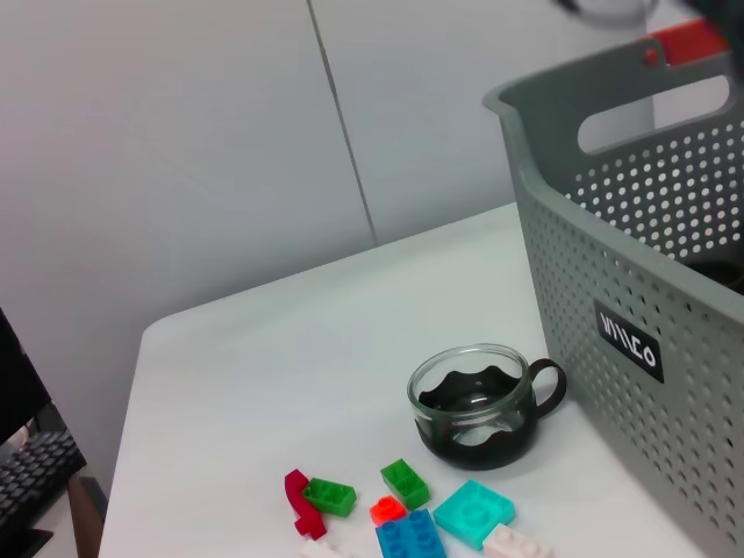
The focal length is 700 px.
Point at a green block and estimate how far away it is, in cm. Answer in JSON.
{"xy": [407, 485], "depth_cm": 41.6}
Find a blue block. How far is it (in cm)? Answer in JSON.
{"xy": [473, 510], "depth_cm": 38.7}
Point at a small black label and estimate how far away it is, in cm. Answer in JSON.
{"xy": [616, 330], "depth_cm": 33.5}
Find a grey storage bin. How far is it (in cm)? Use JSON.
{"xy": [644, 334], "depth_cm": 30.7}
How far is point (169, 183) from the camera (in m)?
0.714
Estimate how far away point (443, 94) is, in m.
0.730
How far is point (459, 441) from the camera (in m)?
0.410
